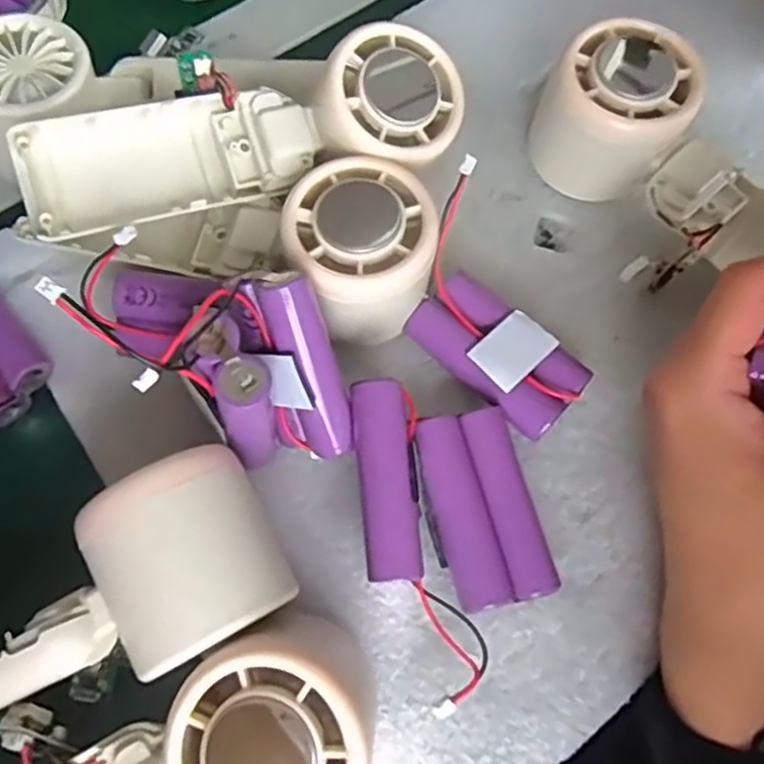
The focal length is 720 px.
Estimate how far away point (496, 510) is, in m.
0.248
